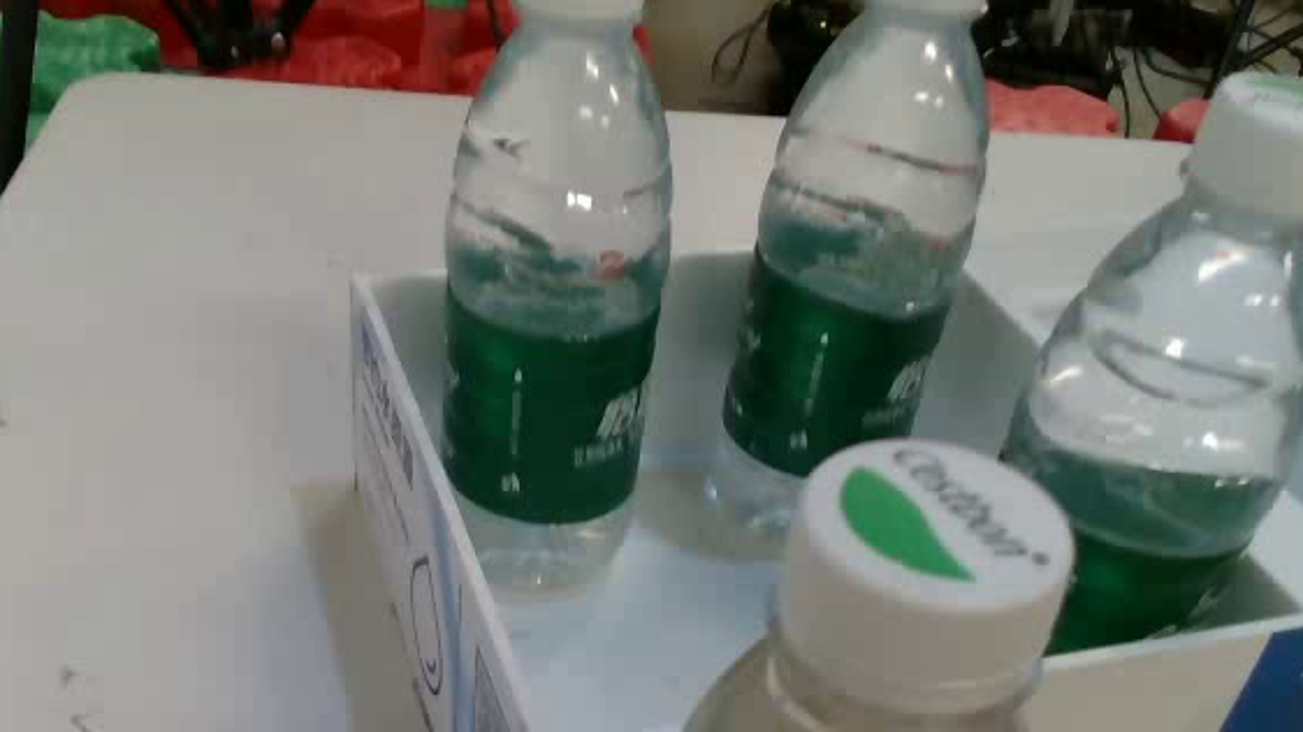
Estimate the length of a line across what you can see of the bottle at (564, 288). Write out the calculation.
Physical size ≈ 5.6 cm
Opposite edges: (449, 284), (660, 292)
Apparent size = √((660 − 449)² + (292 − 284)²) = 211 px
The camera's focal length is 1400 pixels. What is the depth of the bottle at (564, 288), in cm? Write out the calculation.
Distance from the camera = focal length × physical size / apparent size = 1400 × 5.6 / 211 = 37.2 cm
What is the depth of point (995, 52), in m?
1.924
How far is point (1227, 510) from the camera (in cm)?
30.7
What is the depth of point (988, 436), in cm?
44.8
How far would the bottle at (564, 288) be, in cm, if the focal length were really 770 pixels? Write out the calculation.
Distance from the camera = focal length × physical size / apparent size = 770 × 5.6 / 211 = 20.4 cm
